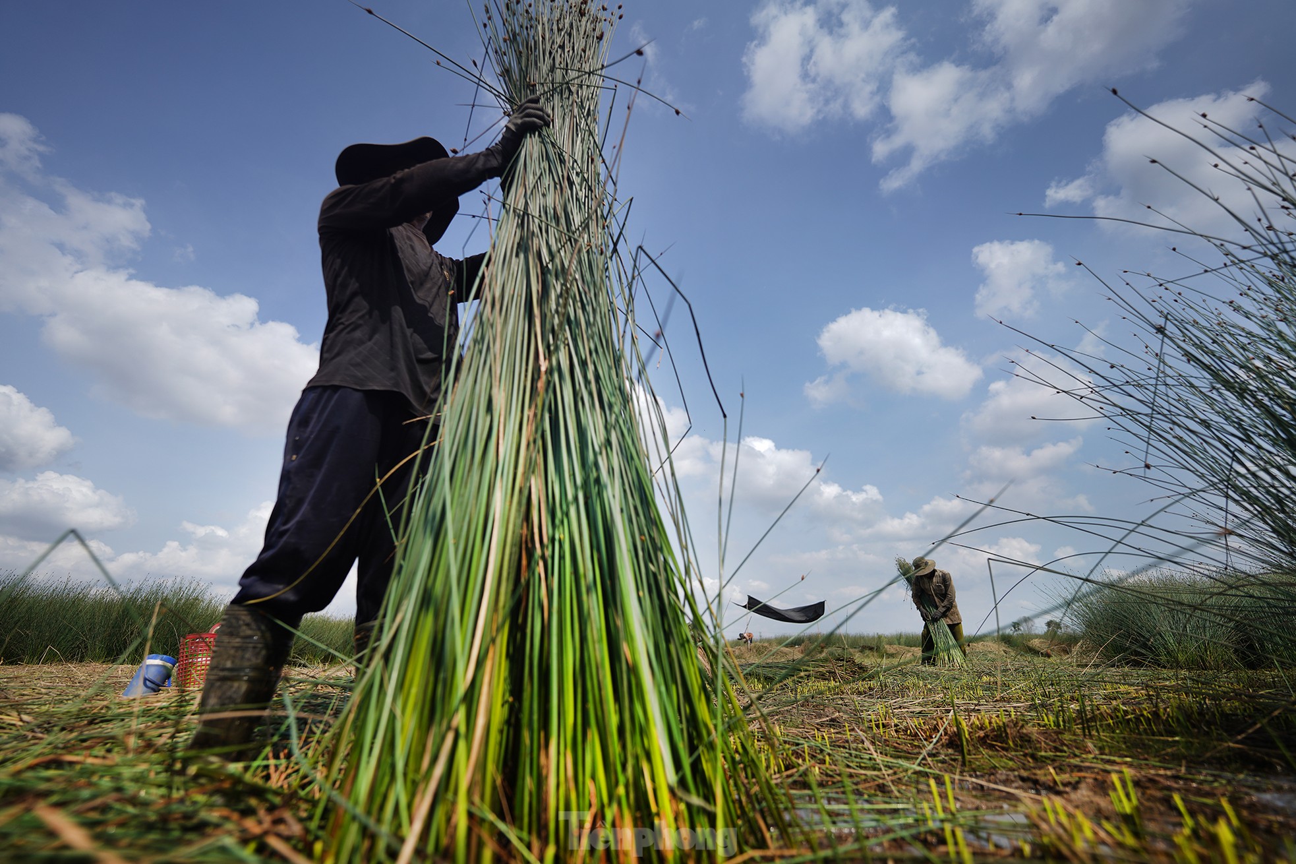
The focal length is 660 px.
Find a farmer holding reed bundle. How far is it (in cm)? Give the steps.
Pixel: (356, 409)
Opposite edges: (237, 756), (533, 97)
Apparent size = sqrt((533 - 237)^2 + (756 - 97)^2) = 722 px
Physical size ≈ 182.7 cm
Distance from the camera = focal length * physical size / apparent size = 660 * 182.7 / 722 = 167.0 cm
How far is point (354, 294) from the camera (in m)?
1.77
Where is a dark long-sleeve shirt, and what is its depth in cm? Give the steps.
Pixel: (395, 280)
Opposite edges: (372, 390), (416, 166)
Apparent size = sqrt((416 - 372)^2 + (390 - 166)^2) = 228 px
Physical size ≈ 60.7 cm
Distance from the camera = focal length * physical size / apparent size = 660 * 60.7 / 228 = 175.7 cm
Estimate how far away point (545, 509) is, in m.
1.10
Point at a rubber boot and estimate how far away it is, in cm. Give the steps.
Pixel: (240, 682)
Opposite edges: (219, 755), (260, 610)
Apparent size = sqrt((260 - 219)^2 + (755 - 610)^2) = 151 px
Physical size ≈ 30.3 cm
Distance from the camera = focal length * physical size / apparent size = 660 * 30.3 / 151 = 132.4 cm
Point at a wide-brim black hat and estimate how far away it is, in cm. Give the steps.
Pixel: (389, 165)
Opposite edges: (346, 148), (457, 204)
Apparent size = sqrt((457 - 346)^2 + (204 - 148)^2) = 124 px
Physical size ≈ 37.8 cm
Distance from the camera = focal length * physical size / apparent size = 660 * 37.8 / 124 = 201.2 cm
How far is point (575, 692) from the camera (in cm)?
99.5
